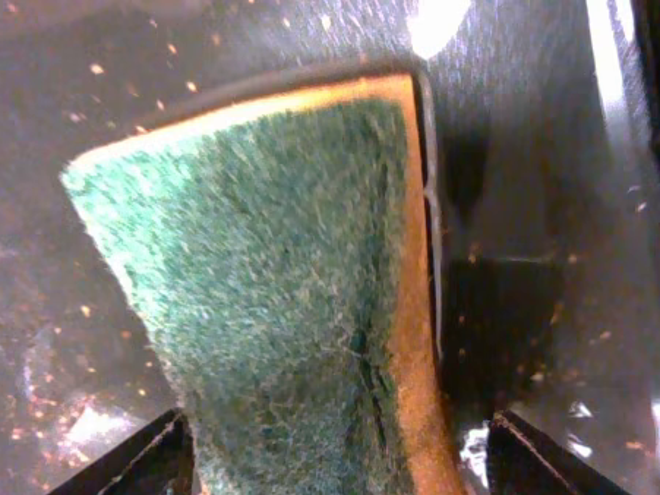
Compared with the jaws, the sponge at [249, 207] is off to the left.
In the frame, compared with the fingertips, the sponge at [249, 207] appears higher.
